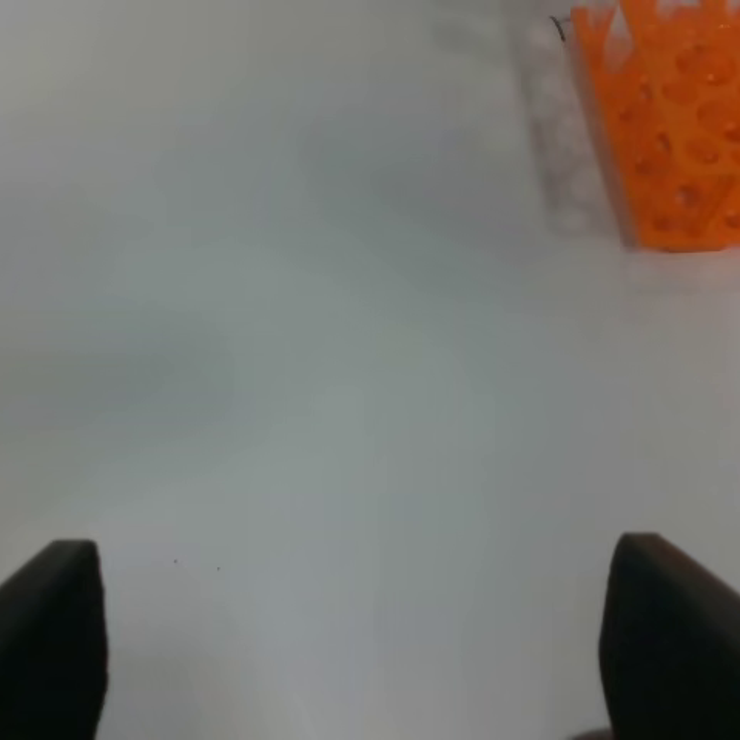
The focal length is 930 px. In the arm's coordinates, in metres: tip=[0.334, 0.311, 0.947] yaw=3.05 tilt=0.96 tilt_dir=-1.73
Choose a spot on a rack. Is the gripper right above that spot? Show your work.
Rack: at (700, 131)
Spot straight below the gripper: below the picture
Offset right in the picture ≈ 0.176 m
Offset up in the picture ≈ 0.267 m
Picture right, in the arm's axes = (cos(yaw), sin(yaw)) = (cos(3.05), sin(3.05)) = (-0.996, 0.091)
Picture up, in the arm's axes = (-sin(yaw), cos(yaw)) = (-0.091, -0.996)
Move = offset right × picture right + offset up × picture up = 0.176 × (-0.996, 0.091) + 0.267 × (-0.091, -0.996) = (-0.200, -0.250) m
Target = tip + move = (0.334, 0.311) + (-0.200, -0.250) = (0.134, 0.061) m
Distance to move = √((-0.200)² + (-0.250)²) = 0.320 m
Lined up (within 0.02 m)? 0.320 ≥ 0.02, so no
